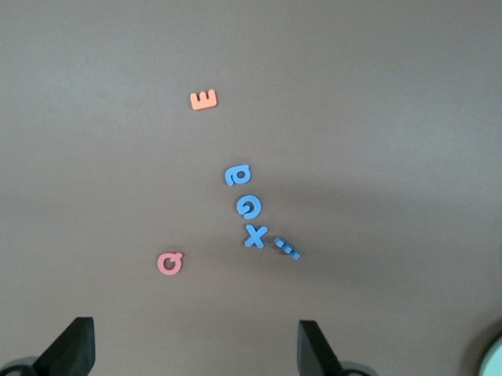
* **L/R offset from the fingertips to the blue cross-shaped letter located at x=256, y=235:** 0.062 metres right
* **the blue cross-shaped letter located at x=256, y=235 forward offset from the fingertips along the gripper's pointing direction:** 0.313 metres
